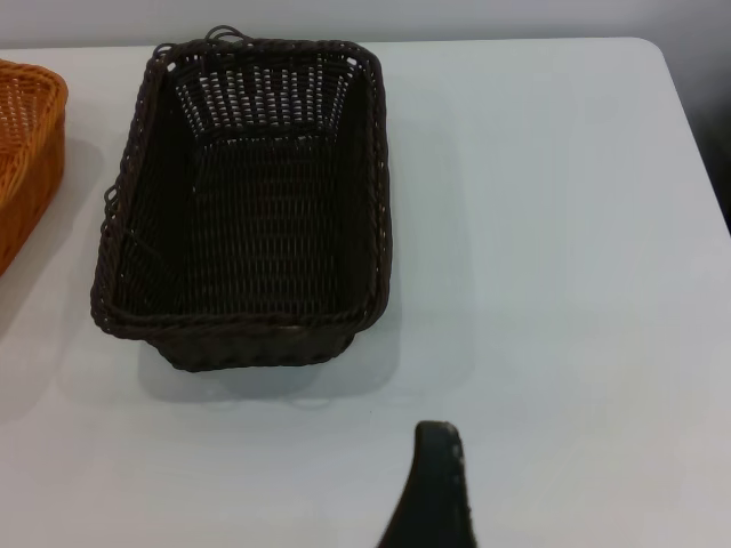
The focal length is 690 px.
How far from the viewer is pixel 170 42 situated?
78.7 cm

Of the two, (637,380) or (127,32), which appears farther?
(127,32)

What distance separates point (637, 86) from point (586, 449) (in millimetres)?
396

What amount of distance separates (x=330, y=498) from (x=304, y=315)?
12.8 cm

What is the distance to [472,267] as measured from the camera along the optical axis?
1.896 ft

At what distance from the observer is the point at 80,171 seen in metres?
0.644

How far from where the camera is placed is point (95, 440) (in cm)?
49.8

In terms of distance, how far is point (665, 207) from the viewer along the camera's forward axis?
612mm

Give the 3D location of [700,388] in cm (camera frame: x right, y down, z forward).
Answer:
(25.0, 8.0, 51.4)

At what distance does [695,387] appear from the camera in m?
0.515

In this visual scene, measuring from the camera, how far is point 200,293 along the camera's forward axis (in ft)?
1.839

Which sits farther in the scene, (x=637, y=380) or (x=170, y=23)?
(x=170, y=23)

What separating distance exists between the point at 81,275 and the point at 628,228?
0.462 meters

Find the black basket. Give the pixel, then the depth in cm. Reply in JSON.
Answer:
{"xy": [250, 207], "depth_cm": 61.1}

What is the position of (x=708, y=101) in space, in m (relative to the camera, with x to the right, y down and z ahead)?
(0.426, -0.219, 0.856)

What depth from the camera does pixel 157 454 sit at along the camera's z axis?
0.491 meters

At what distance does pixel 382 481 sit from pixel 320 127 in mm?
338
